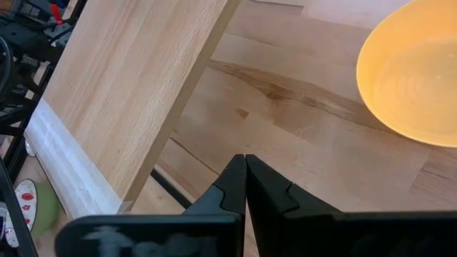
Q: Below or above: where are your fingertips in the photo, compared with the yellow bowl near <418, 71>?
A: Below
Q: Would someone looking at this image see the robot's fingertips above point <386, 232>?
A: Yes
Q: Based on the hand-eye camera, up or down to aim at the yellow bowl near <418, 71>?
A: Up
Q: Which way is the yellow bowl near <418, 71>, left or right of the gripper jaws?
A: Right
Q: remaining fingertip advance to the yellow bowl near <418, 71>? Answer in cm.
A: 11.1 centimetres
